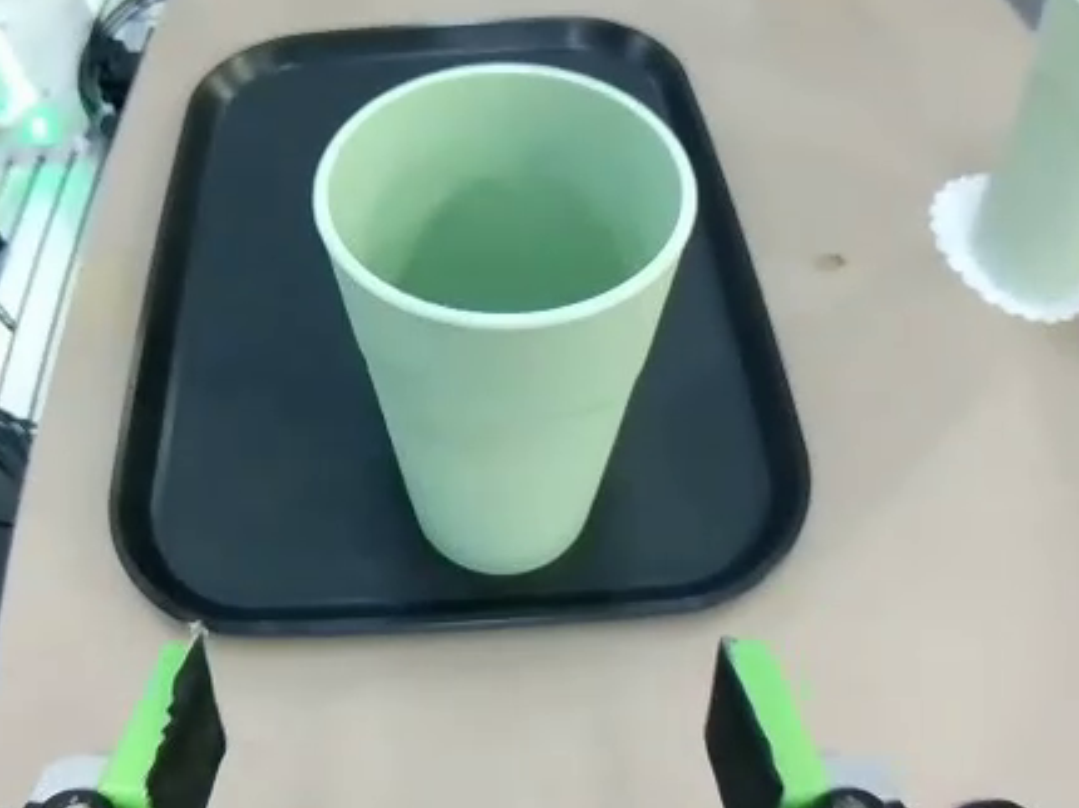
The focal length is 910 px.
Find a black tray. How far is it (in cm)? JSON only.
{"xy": [242, 407], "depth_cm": 36.3}
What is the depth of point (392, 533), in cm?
32.9
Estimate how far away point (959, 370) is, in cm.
35.6
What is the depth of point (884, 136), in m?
0.44
